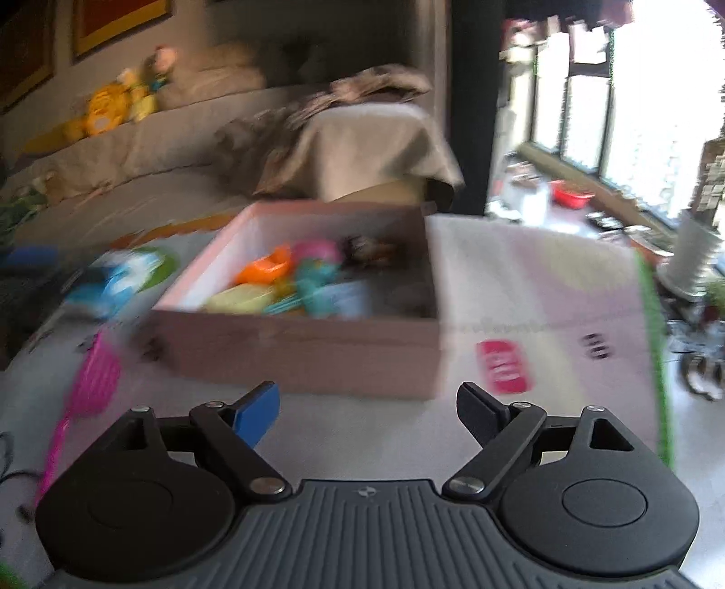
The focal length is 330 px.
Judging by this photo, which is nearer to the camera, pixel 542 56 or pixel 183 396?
pixel 183 396

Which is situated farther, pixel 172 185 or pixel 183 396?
pixel 172 185

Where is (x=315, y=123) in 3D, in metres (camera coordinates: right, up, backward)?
(-0.104, 0.371, -0.613)

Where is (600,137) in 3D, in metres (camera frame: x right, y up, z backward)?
(1.990, 1.435, -2.091)

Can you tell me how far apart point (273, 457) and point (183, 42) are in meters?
1.704

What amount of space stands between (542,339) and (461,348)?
0.078 metres

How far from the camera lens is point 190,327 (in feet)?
0.668

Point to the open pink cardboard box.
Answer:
(308,358)

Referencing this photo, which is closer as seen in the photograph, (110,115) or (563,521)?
(563,521)

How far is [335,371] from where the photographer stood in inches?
8.36

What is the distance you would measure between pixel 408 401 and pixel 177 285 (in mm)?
188

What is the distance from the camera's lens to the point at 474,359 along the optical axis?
0.254 m

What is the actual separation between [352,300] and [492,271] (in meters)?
0.171

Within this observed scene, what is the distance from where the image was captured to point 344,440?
0.200 m

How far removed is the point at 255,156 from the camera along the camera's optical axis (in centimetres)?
72.1

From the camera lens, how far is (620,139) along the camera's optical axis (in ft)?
6.129

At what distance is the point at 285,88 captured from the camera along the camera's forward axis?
1075 millimetres

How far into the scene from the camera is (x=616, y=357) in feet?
0.774
